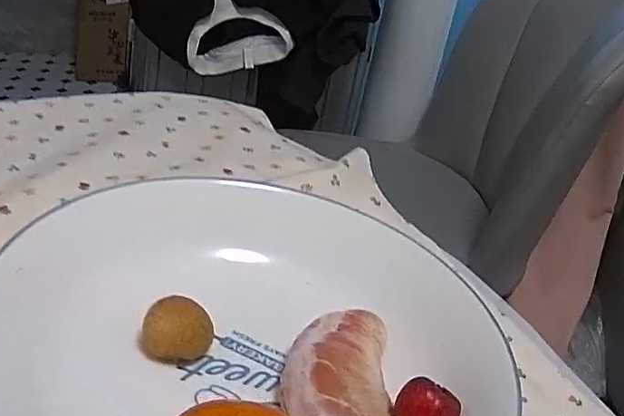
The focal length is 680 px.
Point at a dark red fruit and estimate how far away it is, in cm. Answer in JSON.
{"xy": [427, 409], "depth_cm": 23.8}
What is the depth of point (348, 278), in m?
0.314
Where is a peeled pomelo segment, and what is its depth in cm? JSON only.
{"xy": [331, 384], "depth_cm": 24.5}
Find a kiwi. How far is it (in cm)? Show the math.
Position in the image: (175, 323)
Edges: (142, 328), (213, 328)
Apparent size = 213 - 142 = 71 px
Real size: about 2.8 cm
Depth = focal length * real size / apparent size = 680 * 2.8 / 71 = 26.8 cm
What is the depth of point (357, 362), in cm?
26.2
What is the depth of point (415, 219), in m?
1.039
